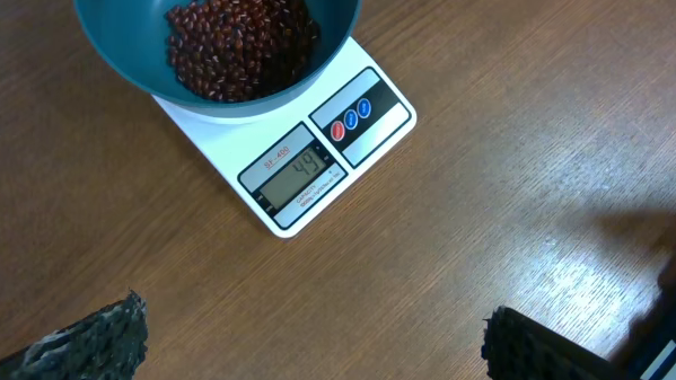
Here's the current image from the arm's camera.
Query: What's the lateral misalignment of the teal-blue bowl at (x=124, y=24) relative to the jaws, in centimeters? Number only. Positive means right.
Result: -13.2
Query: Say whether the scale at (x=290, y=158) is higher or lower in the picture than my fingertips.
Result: higher
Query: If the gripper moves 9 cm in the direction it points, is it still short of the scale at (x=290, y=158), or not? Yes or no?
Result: yes
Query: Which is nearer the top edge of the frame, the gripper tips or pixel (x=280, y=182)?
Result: pixel (x=280, y=182)
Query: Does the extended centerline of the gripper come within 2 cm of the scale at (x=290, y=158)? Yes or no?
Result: no
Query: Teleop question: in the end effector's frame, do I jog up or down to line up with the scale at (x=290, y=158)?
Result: down
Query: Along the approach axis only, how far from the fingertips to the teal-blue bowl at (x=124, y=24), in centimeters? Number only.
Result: 19.7
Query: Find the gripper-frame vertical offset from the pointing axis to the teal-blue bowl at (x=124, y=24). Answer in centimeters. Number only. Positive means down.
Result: -6.8
